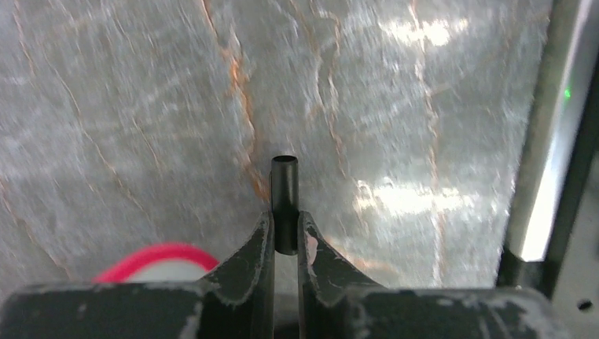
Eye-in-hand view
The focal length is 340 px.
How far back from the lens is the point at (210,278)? 8.0cm
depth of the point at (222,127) 14.4cm
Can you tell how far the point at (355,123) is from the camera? 14.1cm
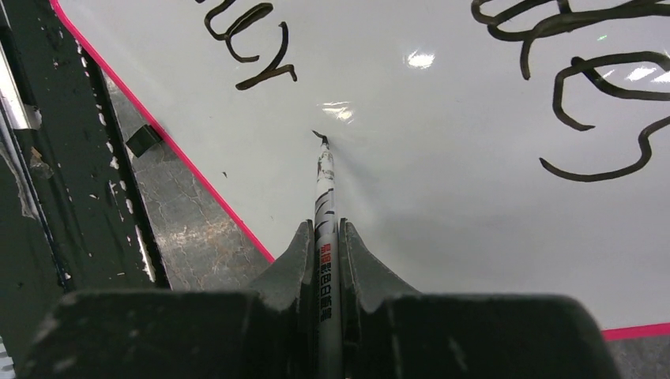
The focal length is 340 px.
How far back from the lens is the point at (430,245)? 19.2cm
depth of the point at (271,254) 25.2cm
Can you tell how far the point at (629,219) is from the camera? 14.2cm
